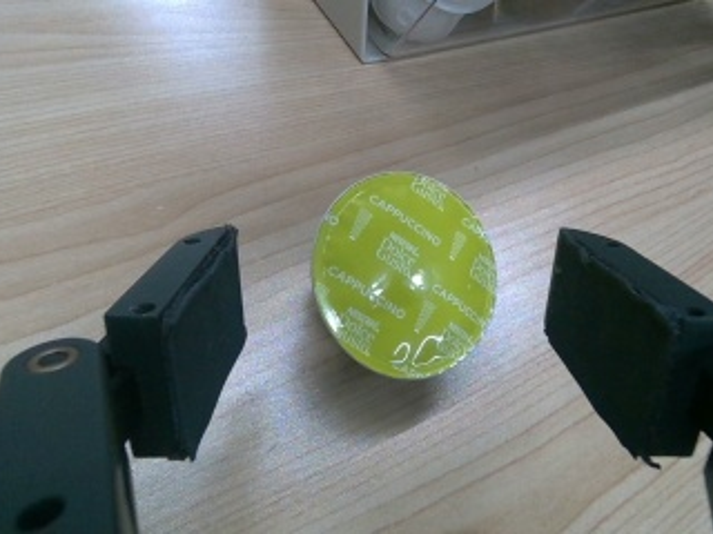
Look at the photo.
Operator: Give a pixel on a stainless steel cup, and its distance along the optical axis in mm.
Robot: not in the image
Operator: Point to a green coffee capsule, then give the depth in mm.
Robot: [406, 272], 118 mm
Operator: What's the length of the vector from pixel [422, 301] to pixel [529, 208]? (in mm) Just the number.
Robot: 95
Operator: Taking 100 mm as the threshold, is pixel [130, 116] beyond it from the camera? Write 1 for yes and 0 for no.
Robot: 1
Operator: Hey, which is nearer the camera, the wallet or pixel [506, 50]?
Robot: not in view
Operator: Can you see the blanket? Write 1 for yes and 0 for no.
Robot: 0
